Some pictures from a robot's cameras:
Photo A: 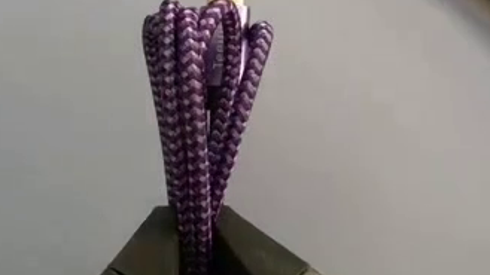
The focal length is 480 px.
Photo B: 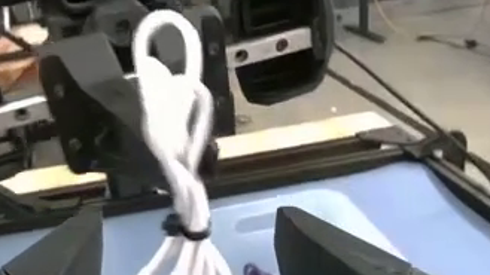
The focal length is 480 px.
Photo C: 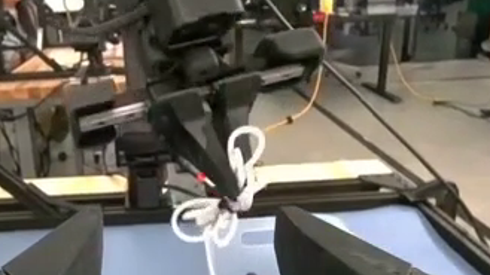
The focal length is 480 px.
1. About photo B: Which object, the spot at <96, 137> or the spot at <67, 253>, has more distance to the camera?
The spot at <96, 137>
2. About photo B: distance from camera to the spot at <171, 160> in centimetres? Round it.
12 cm
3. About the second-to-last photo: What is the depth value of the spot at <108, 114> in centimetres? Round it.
17 cm
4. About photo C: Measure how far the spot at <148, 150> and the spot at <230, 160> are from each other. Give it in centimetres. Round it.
36 cm
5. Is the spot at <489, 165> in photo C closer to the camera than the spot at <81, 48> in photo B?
No
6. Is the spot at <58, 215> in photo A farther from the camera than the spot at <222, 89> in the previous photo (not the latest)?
No
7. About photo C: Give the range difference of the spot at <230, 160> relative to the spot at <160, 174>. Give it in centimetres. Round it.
-35 cm
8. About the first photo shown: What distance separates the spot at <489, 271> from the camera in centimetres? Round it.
21 cm
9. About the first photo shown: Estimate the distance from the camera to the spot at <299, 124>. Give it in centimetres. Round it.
21 cm
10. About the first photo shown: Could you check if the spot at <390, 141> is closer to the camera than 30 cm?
Yes
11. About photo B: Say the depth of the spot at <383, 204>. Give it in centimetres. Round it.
57 cm
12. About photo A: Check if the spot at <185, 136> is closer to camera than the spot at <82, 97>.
Yes
